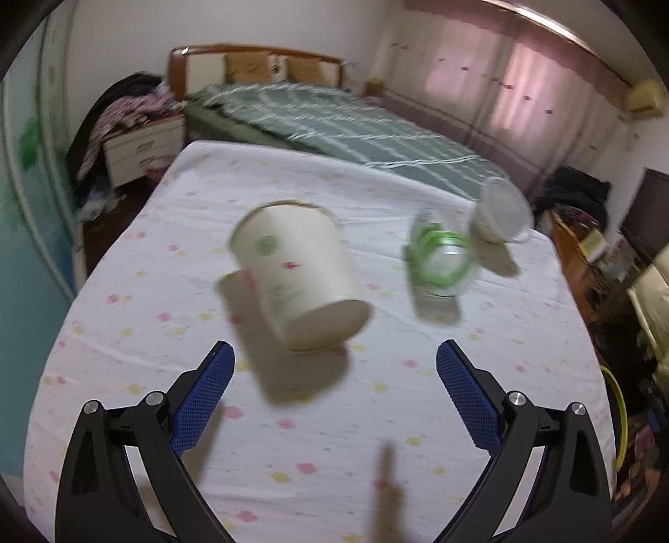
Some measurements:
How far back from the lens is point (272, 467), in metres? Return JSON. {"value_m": 0.103}
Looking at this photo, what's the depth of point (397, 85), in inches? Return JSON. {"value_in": 100.5}
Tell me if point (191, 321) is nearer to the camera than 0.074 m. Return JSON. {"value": false}
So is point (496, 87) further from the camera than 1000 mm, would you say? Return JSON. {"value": true}
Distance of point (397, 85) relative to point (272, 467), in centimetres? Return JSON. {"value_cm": 362.1}
